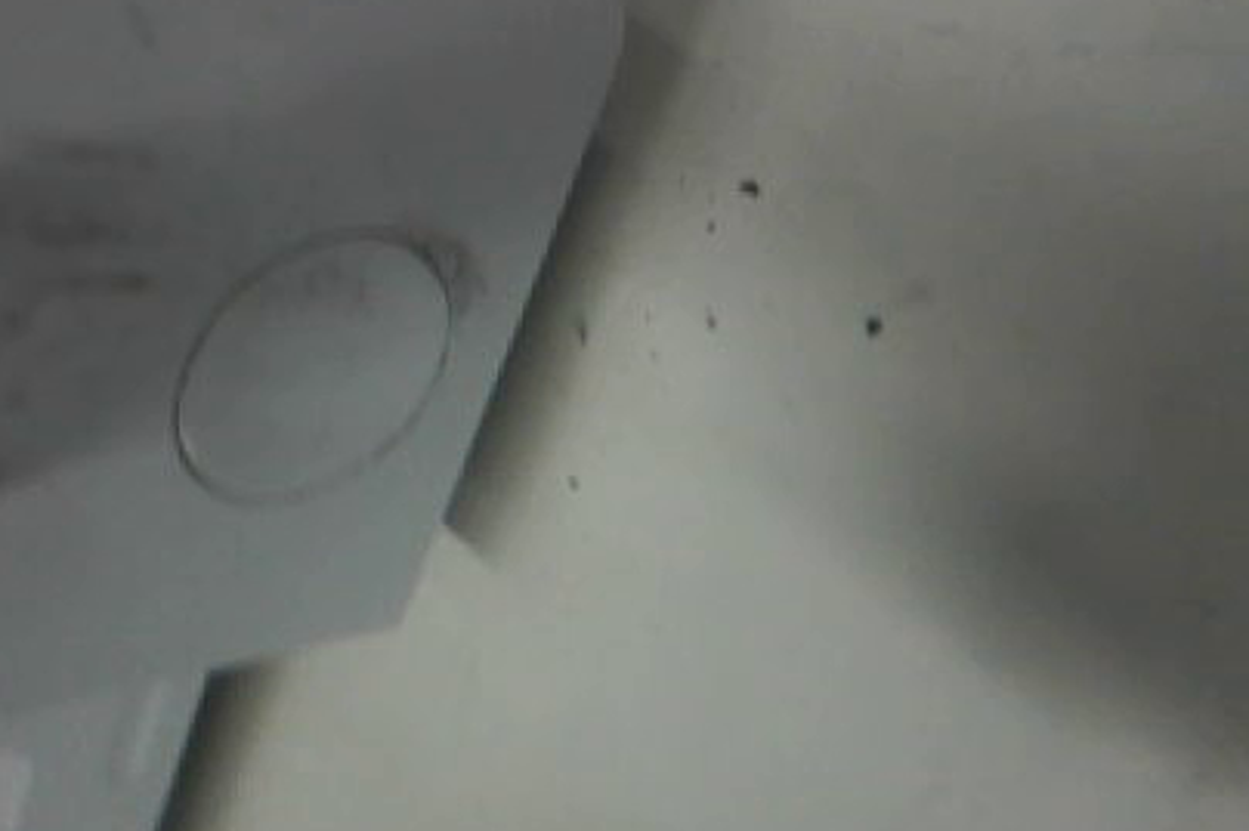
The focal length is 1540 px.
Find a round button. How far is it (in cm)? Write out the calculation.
Pixel: (316, 362)
Opposite edges: (228, 496), (398, 241)
Size in the image = √((398 - 228)² + (496 - 241)²) = 306 px
Physical size ≈ 3.4 cm
Depth = focal length · physical size / size in the image = 1540 · 3.4 / 306 = 17.1 cm
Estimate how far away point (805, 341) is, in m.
0.18
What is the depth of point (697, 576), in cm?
19.5
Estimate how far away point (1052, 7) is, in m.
0.15
